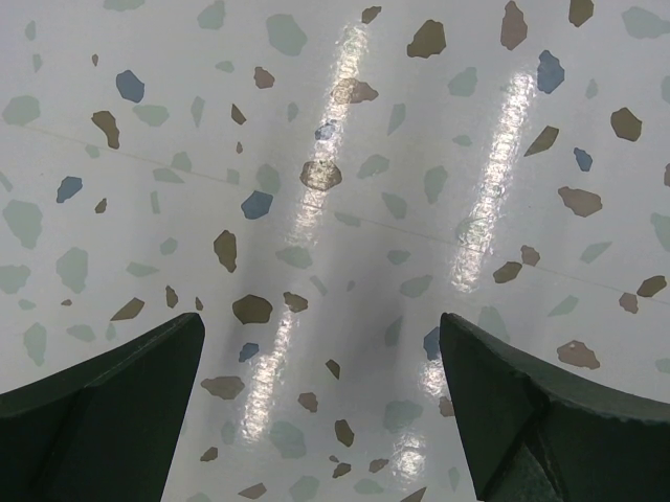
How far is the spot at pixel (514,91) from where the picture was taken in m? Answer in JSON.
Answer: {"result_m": 0.183}
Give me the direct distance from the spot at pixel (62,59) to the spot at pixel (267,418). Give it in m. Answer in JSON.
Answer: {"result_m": 0.196}
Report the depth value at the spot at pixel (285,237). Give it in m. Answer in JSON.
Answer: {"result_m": 0.191}
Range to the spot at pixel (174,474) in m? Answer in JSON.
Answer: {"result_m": 0.201}
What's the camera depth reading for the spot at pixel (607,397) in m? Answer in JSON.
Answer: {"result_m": 0.076}
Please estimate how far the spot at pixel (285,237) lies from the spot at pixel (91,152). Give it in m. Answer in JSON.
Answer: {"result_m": 0.101}
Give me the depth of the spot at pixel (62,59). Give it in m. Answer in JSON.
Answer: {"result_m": 0.189}
